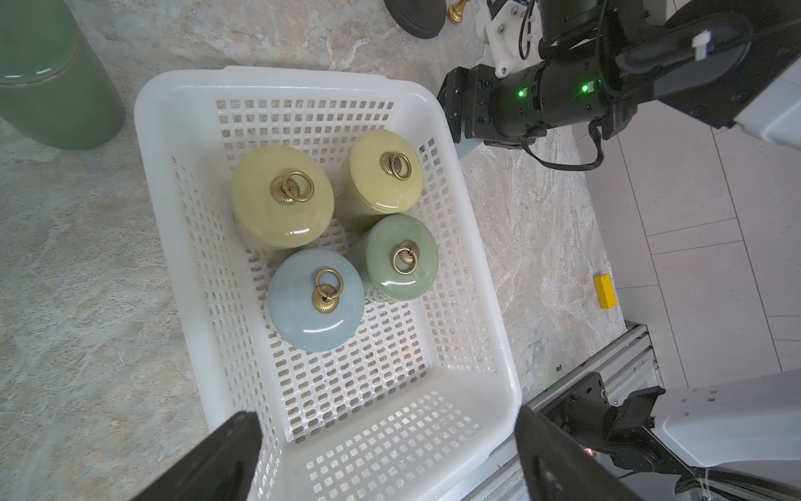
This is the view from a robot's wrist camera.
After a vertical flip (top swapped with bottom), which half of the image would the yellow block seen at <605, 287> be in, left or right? right
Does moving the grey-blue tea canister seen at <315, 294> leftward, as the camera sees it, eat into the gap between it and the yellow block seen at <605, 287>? no
